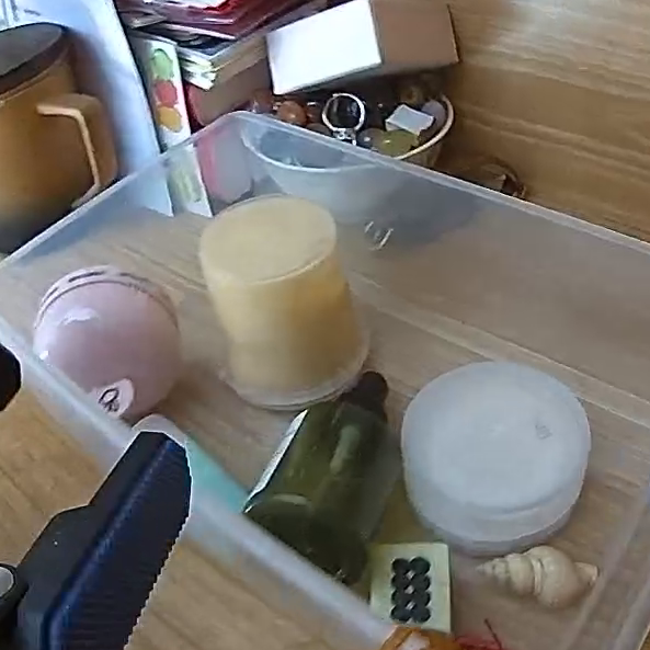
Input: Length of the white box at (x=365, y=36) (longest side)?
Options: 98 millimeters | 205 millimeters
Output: 98 millimeters
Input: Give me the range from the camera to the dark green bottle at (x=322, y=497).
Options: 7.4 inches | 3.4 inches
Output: 7.4 inches
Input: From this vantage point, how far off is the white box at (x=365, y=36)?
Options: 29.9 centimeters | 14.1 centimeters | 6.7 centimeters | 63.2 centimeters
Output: 29.9 centimeters
